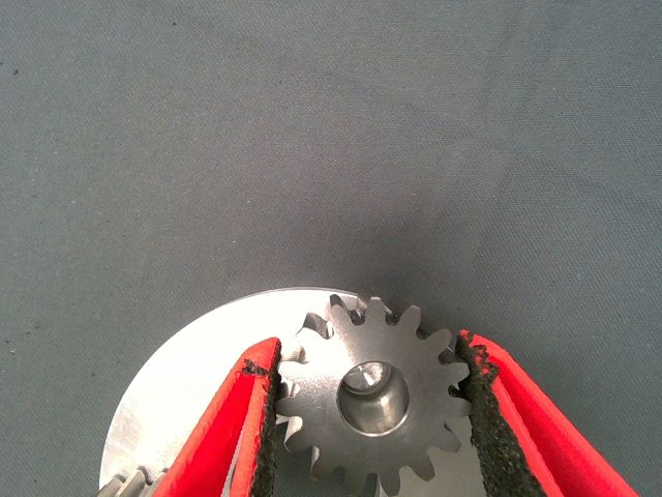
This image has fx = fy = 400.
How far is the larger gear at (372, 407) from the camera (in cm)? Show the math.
Actual size ~ 3.5 cm
Opposite edges: (371, 474), (376, 298)
Apparent size = sqrt((376 - 371)**2 + (474 - 298)**2) = 176 px
Depth = focal length * actual size / apparent size = 400 * 3.5 / 176 = 8.0 cm
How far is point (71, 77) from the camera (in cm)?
12.9
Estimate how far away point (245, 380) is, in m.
0.075
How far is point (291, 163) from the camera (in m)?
0.135
